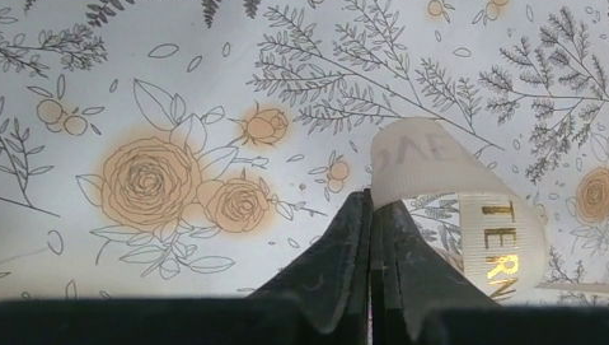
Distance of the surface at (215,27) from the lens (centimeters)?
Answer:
Estimated at 24 centimeters.
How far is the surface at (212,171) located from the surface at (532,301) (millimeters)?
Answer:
About 227 millimeters apart.
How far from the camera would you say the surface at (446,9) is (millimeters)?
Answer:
The depth is 276 millimeters.
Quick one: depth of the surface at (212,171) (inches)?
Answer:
The camera is 10 inches from the surface at (212,171).
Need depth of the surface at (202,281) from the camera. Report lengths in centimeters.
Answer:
It's about 27 centimeters away.
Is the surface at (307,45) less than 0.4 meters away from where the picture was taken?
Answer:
yes
